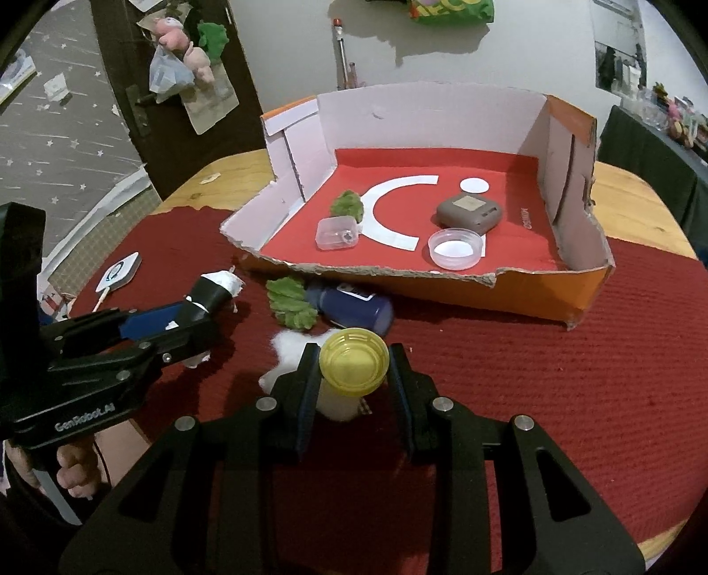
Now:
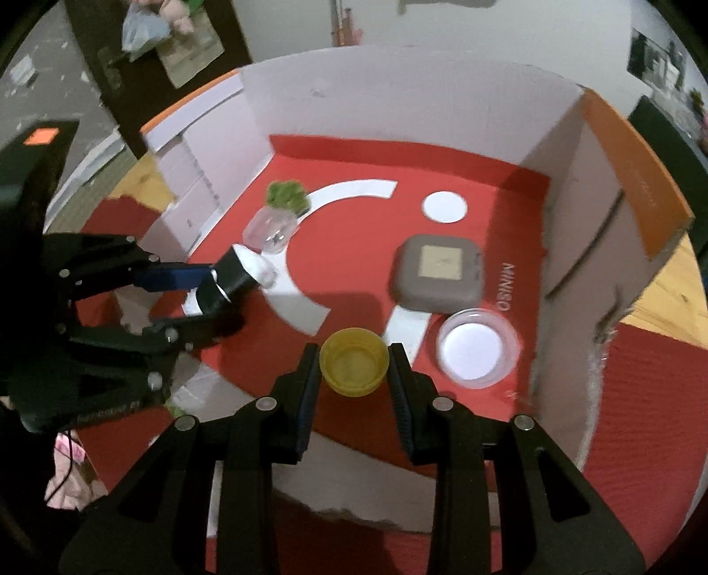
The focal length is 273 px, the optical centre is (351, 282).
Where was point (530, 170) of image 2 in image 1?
[524, 155]
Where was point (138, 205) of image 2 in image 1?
[199, 210]
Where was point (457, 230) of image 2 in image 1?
[485, 196]
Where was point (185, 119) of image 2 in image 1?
[284, 122]
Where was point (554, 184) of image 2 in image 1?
[541, 162]
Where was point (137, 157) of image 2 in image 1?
[162, 194]
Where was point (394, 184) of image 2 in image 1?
[436, 176]
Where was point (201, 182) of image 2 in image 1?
[291, 172]
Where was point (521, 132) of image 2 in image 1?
[514, 131]
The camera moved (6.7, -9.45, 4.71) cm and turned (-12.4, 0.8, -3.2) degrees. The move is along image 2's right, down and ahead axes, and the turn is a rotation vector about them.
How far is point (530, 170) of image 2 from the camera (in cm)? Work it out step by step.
Match in image 1: (524, 155)
Lens distortion: too large to triangulate
Depth ~ 15.3 cm
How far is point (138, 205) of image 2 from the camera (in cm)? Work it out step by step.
Match in image 1: (199, 210)
Lens distortion: too large to triangulate
Depth ~ 28.5 cm
